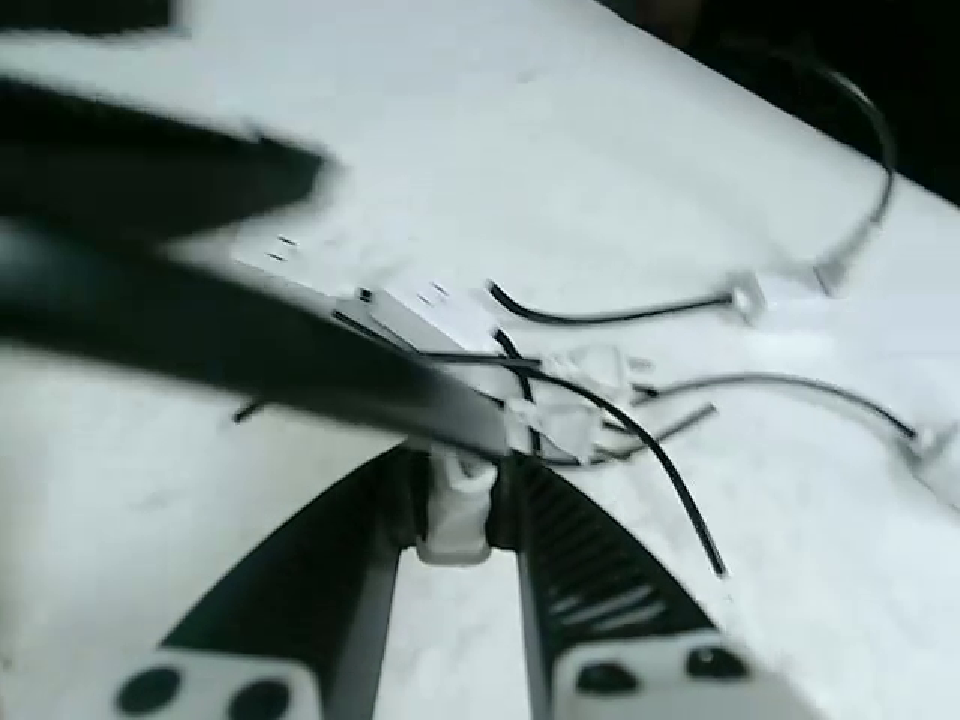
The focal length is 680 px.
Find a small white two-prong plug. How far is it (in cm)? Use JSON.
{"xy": [453, 525], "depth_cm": 12.3}
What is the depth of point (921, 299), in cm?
35.4
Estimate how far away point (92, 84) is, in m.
0.405
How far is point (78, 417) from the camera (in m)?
0.271
